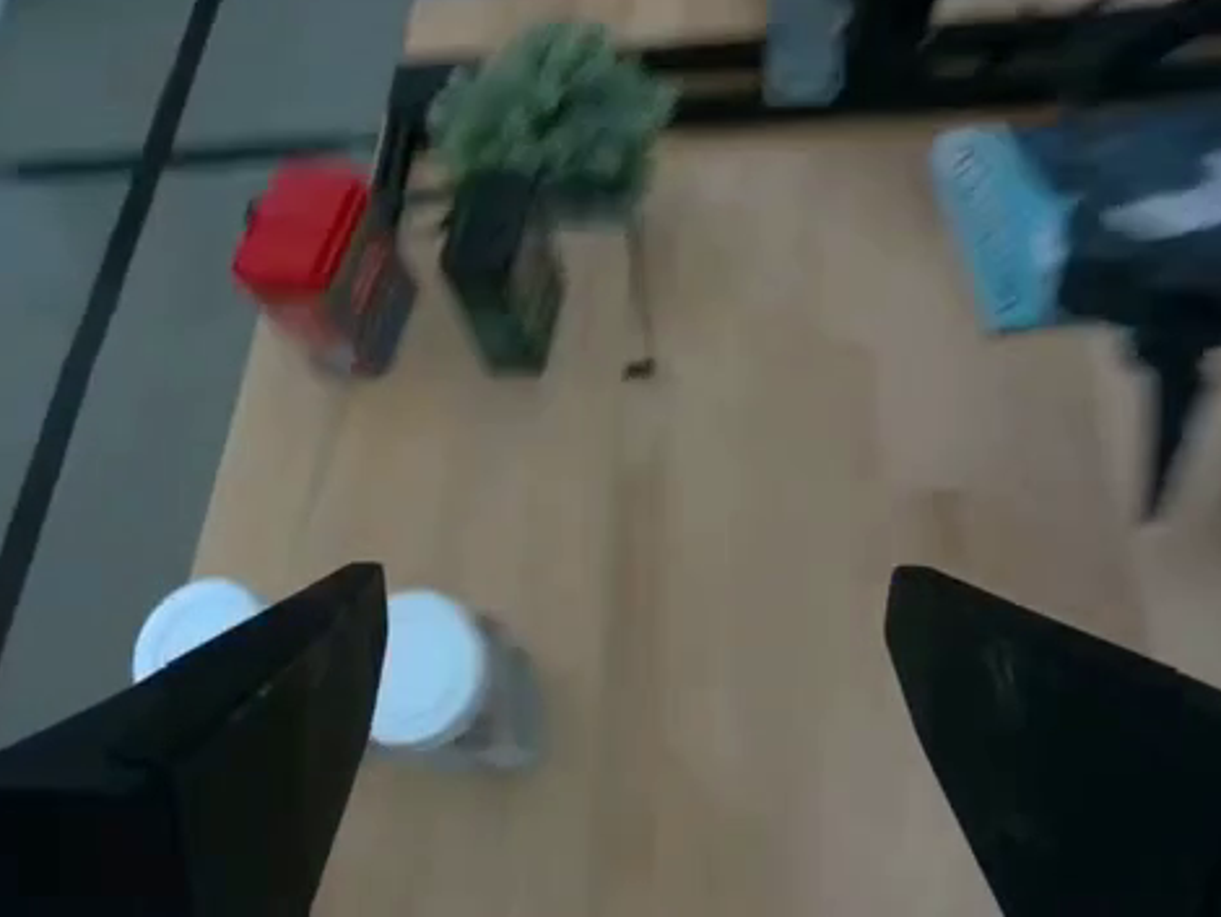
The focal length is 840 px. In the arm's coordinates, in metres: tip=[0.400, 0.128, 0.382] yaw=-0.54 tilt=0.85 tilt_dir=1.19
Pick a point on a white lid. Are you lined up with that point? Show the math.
White lid: at (435, 674)
Going straight down, the gripper lands at: (720, 830)
Offset right in the image: about -0.072 m
Offset up in the image: about 0.025 m
Image right, in the arm's axes = (cos(yaw), sin(yaw)) = (cos(-0.54), sin(-0.54)) = (0.858, -0.514)
Image up, in the arm's axes = (-sin(yaw), cos(yaw)) = (0.514, 0.858)
Move = offset right * image right + offset up * image up = -0.072 * (0.858, -0.514) + 0.025 * (0.514, 0.858) = (-0.049, 0.058) m
Target = tip + move = (0.400, 0.128) + (-0.049, 0.058) = (0.351, 0.186) m
Length of the move = sqrt((-0.049)^2 + 0.058^2) = 0.076 m
Lined up (within 0.02 m)? 0.076 >= 0.02, so no
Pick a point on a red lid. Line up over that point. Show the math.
Red lid: at (313, 203)
Going straight down, the gripper lands at: (720, 830)
Offset right in the image: about -0.148 m
Offset up in the image: about 0.233 m
Image right, in the arm's axes = (cos(yaw), sin(yaw)) = (cos(-0.54), sin(-0.54)) = (0.858, -0.514)
Image up, in the arm's axes = (-sin(yaw), cos(yaw)) = (0.514, 0.858)
Move = offset right * image right + offset up * image up = -0.148 * (0.858, -0.514) + 0.233 * (0.514, 0.858) = (-0.007, 0.276) m
Target = tip + move = (0.400, 0.128) + (-0.007, 0.276) = (0.393, 0.404) m
Length of the move = sqrt((-0.007)^2 + 0.276^2) = 0.276 m
Lined up before moving (within 0.02 m)? 0.276 >= 0.02, so no
